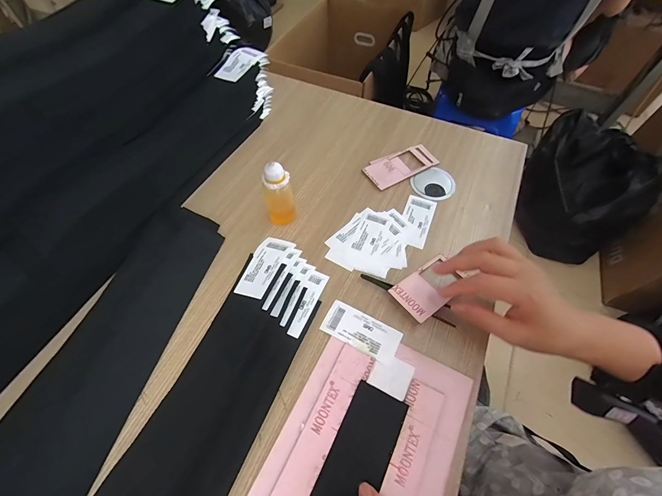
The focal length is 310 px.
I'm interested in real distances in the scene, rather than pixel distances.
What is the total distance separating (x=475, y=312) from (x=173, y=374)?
31.4 centimetres

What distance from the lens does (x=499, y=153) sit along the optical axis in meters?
0.49

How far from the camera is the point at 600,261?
1.13 metres

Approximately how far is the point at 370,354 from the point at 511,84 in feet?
3.19

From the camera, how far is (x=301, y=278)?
0.36 meters

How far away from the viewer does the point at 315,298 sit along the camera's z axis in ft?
1.16

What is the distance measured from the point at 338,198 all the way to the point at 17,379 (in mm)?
412

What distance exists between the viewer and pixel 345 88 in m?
1.02

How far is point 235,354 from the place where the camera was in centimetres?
30.7

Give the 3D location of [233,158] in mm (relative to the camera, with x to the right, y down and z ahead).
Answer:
(-156, -143, 489)

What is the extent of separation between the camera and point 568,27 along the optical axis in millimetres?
730

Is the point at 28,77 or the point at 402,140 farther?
the point at 402,140

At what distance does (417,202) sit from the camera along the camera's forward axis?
1.429 feet

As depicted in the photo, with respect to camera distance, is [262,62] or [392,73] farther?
[392,73]

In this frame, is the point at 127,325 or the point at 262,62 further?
the point at 262,62

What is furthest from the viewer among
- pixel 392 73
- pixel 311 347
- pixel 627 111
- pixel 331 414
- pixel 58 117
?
pixel 627 111

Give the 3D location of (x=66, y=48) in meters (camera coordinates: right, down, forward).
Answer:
(-0.309, -0.233, 0.357)

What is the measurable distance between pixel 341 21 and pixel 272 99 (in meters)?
1.17

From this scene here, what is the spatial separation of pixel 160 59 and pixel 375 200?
0.34 metres

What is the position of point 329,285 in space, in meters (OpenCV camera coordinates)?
(-0.002, 0.045, 0.367)

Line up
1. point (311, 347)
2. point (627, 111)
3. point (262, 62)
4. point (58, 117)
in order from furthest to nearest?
point (627, 111)
point (262, 62)
point (58, 117)
point (311, 347)

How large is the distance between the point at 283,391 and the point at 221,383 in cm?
6.0

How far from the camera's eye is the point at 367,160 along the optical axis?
1.579 ft
